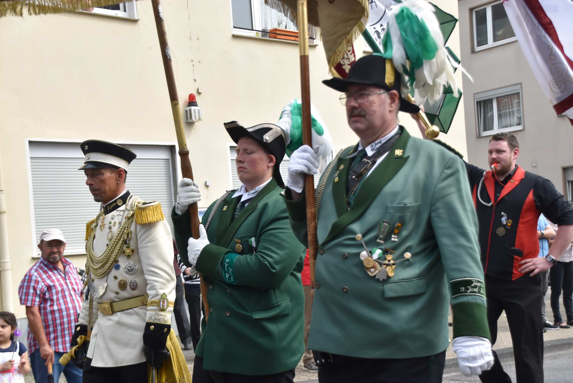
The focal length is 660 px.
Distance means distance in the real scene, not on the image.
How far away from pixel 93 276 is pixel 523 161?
59.7 feet

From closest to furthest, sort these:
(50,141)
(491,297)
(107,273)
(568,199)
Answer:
1. (107,273)
2. (491,297)
3. (50,141)
4. (568,199)

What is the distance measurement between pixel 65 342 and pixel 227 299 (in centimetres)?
310

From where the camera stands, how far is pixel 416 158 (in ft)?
9.59

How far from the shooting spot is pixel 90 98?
30.6ft

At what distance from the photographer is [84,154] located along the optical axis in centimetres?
432

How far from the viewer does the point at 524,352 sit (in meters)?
5.07

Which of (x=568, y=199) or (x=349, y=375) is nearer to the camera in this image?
(x=349, y=375)

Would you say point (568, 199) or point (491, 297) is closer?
point (491, 297)

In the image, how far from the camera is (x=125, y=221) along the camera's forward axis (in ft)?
13.7

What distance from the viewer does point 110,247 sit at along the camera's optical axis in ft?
13.6

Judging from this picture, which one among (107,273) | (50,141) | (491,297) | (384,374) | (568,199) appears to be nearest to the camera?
(384,374)

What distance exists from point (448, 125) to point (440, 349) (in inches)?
101

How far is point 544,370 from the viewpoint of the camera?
711cm

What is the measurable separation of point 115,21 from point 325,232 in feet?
24.8

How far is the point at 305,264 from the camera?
748 cm

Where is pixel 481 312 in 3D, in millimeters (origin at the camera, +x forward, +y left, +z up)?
(2658, -779, -484)

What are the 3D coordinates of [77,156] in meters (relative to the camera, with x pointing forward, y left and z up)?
(9.18, 2.89, 0.48)

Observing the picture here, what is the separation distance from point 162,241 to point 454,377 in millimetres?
4287

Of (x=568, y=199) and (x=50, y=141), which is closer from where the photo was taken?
(x=50, y=141)

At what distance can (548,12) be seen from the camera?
5.09 meters

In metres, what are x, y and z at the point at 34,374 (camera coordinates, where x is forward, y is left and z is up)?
(6.11, 2.32, -1.69)

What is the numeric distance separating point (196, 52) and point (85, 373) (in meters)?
7.08
